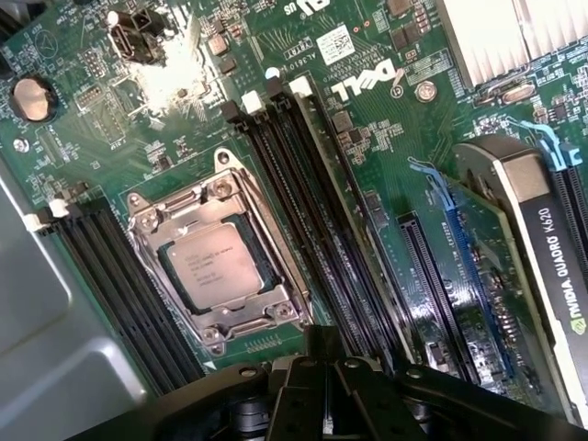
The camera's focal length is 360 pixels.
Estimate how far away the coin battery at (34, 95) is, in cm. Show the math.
True size ≈ 2.3 cm
Edges: (34, 74), (34, 121)
Size in the image = 121 − 74 = 47 px
Distance = focal length × true size ÷ size in the image = 360 × 2.3 ÷ 47 = 17.6 cm
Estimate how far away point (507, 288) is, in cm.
10.9
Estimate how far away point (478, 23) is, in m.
0.13
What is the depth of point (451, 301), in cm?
17.2
